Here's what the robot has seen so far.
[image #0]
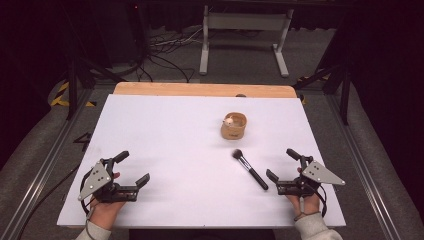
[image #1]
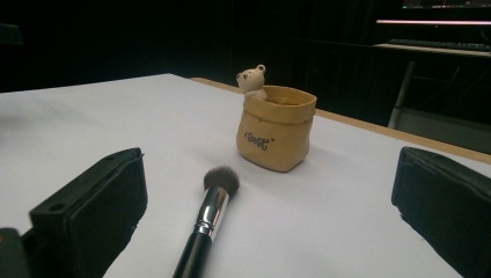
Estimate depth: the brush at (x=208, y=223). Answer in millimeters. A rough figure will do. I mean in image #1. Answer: approx. 180 millimeters
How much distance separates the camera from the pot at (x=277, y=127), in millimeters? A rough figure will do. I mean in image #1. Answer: approx. 252 millimeters
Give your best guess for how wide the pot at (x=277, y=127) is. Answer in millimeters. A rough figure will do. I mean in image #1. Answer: approx. 75 millimeters
